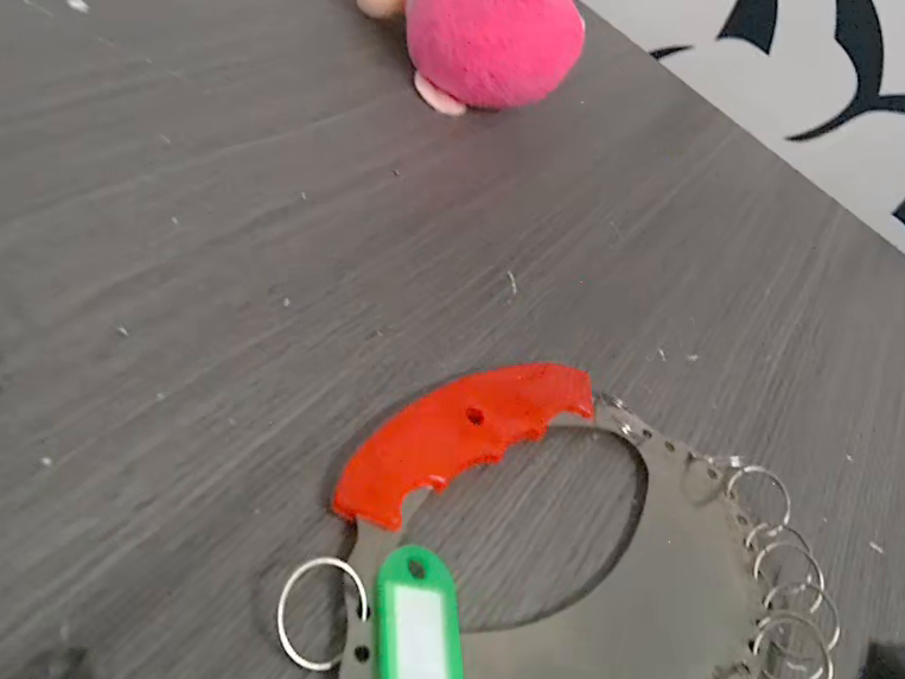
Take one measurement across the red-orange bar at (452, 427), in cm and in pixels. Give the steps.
True size ≈ 2.7 cm
Endpoints: (431, 392), (475, 467)
Size in pixels = sqrt((475 - 431)^2 + (467 - 392)^2) = 87 px
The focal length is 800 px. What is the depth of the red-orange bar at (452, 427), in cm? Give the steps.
Distance = focal length * true size / size in pixels = 800 * 2.7 / 87 = 24.8 cm
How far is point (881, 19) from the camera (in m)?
0.585
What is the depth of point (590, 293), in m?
0.354
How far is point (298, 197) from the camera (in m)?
0.312
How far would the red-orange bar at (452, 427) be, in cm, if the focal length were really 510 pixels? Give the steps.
Distance = focal length * true size / size in pixels = 510 * 2.7 / 87 = 15.8 cm
